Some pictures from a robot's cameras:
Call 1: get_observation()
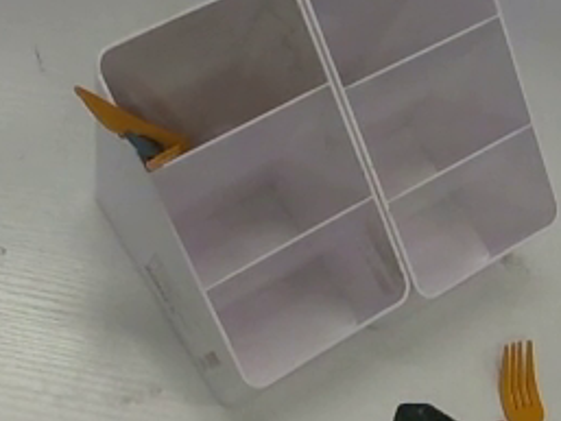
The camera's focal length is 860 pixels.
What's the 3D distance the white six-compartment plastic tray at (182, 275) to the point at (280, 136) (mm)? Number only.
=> 81
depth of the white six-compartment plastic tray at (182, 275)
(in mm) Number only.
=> 372
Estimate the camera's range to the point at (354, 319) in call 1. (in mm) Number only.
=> 462
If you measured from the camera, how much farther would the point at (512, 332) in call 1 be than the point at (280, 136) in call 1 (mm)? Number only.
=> 87
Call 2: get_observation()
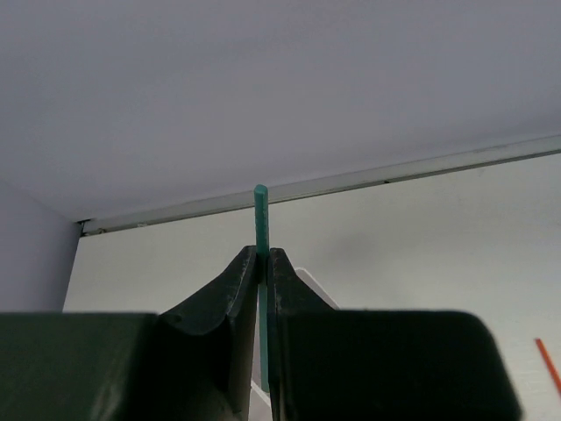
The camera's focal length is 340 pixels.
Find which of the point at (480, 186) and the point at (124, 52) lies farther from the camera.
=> point at (480, 186)
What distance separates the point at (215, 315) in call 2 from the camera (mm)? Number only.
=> 79
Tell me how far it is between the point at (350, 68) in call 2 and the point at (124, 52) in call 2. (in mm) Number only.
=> 216
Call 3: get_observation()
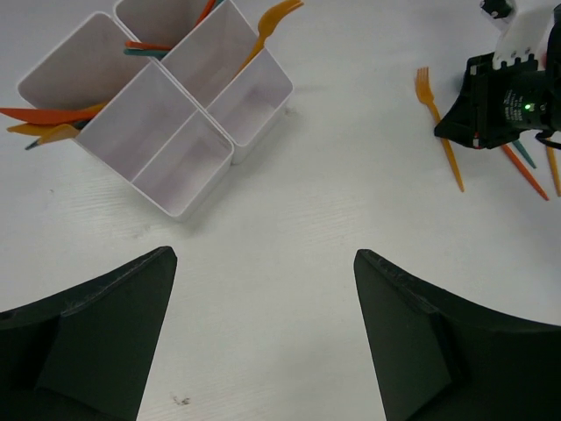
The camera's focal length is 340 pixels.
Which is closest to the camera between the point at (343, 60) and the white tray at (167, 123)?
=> white tray at (167, 123)
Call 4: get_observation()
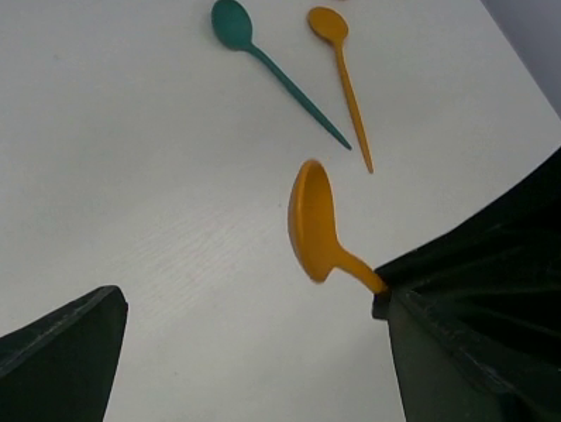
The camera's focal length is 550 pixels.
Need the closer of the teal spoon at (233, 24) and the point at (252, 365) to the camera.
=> point at (252, 365)
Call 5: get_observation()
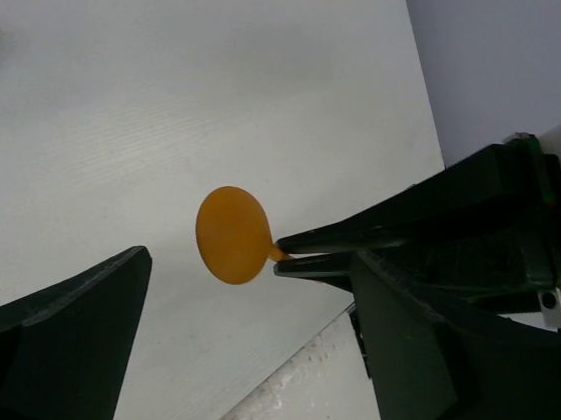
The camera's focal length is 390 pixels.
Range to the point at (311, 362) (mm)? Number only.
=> 524
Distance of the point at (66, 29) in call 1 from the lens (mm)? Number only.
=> 494
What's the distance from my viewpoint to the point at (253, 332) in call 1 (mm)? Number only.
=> 449
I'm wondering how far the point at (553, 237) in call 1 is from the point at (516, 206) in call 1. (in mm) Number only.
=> 69
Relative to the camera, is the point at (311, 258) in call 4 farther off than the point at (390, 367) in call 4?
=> no
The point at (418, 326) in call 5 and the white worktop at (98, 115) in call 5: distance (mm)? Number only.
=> 347
